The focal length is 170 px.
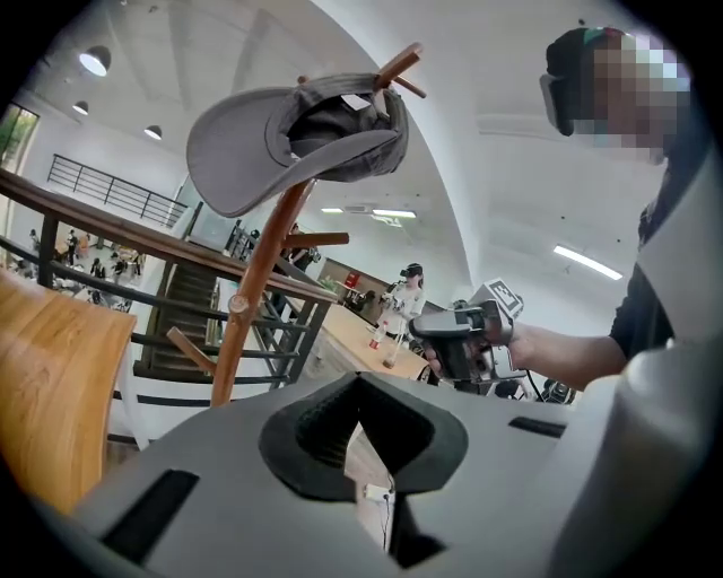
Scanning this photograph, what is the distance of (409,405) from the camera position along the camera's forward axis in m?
0.063

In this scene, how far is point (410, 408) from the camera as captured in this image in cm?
6.2

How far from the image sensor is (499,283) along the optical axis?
0.820 feet

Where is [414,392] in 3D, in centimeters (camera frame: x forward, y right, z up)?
(7.5, 2.6, -5.2)

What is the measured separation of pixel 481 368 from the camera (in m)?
0.207

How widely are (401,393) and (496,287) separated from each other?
0.891ft

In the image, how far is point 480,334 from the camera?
211mm

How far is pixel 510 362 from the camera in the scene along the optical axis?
0.190 m

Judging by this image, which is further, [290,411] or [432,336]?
[432,336]

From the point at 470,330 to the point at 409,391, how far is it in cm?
18.7

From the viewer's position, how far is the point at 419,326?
9.20 inches

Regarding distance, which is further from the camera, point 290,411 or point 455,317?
point 455,317

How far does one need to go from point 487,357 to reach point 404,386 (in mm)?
209

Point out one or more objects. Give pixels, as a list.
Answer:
- coat rack [254,297]

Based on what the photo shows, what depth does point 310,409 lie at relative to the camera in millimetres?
61

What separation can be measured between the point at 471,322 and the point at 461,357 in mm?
55

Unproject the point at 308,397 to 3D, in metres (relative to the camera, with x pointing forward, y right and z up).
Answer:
(0.070, -0.025, -0.052)
